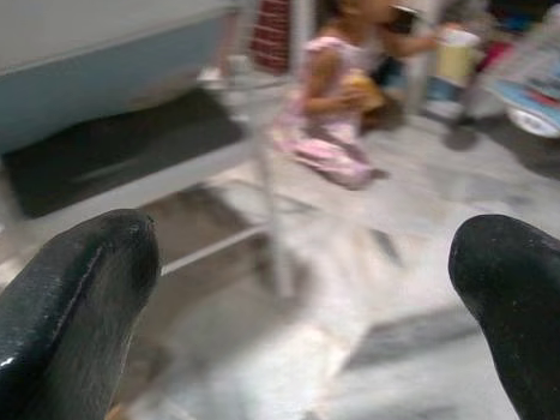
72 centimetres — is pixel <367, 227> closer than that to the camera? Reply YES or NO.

NO

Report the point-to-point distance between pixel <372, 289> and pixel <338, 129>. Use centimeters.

47.4 centimetres

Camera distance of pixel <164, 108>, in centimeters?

83.9 centimetres

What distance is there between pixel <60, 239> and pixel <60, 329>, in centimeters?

2.1 centimetres

